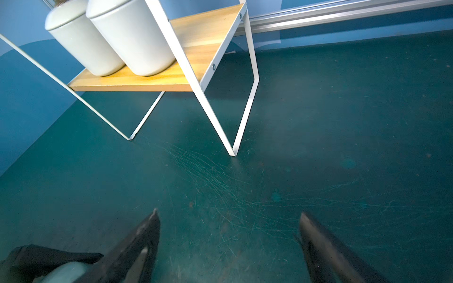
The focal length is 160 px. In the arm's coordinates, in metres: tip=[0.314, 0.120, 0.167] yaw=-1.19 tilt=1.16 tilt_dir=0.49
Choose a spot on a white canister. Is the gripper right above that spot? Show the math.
White canister: at (69, 27)
Spot straight below the gripper: (257, 251)
Gap right in the image ≈ -0.202 m
Gap up in the image ≈ 0.219 m
Image right, in the arm's axes = (cos(yaw), sin(yaw)) = (cos(-1.19), sin(-1.19)) = (0.372, -0.928)
Image up, in the arm's axes = (-sin(yaw), cos(yaw)) = (0.928, 0.372)
Move = gap right · image right + gap up · image up = -0.202 · (0.372, -0.928) + 0.219 · (0.928, 0.372) = (0.128, 0.269) m
New position = tip + move = (0.314, 0.120) + (0.128, 0.269) = (0.442, 0.389) m
Length of the move = √(0.128² + 0.269²) = 0.298 m
Lined up (within 0.02 m)? 0.298 ≥ 0.02, so no
